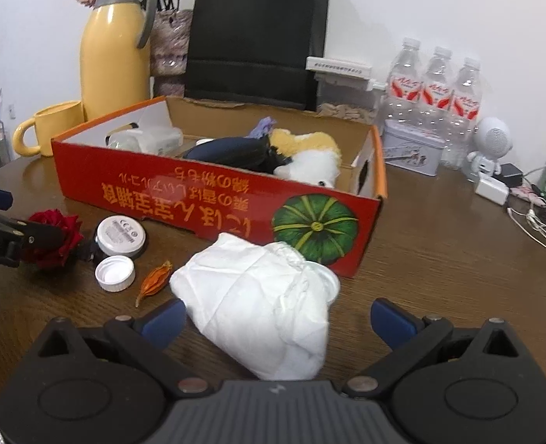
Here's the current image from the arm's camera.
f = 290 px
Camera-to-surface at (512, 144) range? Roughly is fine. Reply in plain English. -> The camera is separated from the surface at (512, 144) by 426 millimeters.
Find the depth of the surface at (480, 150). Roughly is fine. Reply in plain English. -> From the lens, the surface at (480, 150) is about 444 millimeters away.
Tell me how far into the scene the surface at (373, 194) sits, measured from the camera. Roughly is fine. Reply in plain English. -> Seen from the camera, the surface at (373, 194) lies at a depth of 192 millimeters.
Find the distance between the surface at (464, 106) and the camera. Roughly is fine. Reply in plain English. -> In this image, the depth of the surface at (464, 106) is roughly 415 millimeters.
